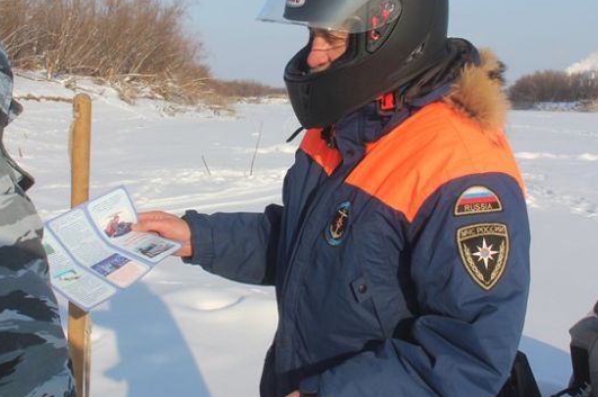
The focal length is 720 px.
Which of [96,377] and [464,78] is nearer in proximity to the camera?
[464,78]

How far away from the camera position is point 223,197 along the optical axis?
7.74 metres

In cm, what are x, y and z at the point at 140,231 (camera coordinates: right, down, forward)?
(-45, 9, 200)

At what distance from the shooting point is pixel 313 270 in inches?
64.0

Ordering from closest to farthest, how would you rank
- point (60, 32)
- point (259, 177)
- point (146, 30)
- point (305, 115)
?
point (305, 115) → point (259, 177) → point (60, 32) → point (146, 30)

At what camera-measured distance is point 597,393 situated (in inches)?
110

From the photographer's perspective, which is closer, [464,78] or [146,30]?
[464,78]

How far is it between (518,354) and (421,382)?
7.38 feet

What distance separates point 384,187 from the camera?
1532 mm

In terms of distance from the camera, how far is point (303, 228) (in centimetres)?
168

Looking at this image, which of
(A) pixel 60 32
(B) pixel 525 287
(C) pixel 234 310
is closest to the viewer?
(B) pixel 525 287

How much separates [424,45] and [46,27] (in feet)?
54.0

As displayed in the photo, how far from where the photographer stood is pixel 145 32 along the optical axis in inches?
807

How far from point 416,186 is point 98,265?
807 mm

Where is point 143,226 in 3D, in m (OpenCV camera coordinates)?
(-0.44, 0.08, 2.02)

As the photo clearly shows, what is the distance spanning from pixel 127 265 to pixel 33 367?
83 cm

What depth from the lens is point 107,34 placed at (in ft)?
62.4

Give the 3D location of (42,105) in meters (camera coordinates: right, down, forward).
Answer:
(-4.50, -1.64, 12.30)

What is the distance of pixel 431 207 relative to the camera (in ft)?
4.83

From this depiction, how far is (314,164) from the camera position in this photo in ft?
6.03

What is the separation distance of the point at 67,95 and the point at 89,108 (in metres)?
13.5

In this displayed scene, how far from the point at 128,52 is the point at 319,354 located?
1940 centimetres

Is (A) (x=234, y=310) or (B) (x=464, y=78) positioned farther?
(A) (x=234, y=310)
